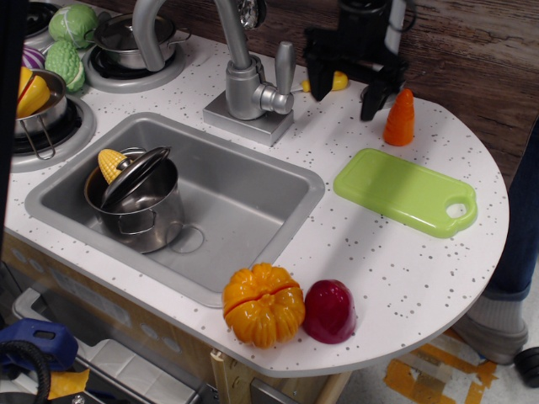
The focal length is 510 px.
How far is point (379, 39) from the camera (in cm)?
46.1
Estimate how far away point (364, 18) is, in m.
0.422
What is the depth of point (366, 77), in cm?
46.6
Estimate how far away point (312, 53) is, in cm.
47.7
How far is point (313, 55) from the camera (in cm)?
47.6
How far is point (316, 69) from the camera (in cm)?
48.3
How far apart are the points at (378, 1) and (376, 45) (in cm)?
4.8
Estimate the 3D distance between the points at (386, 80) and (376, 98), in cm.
1.9
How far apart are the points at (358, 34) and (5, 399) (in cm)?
36.6
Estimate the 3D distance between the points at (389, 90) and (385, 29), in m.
0.056
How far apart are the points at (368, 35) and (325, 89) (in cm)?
8.9
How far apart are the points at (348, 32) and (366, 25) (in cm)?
1.9
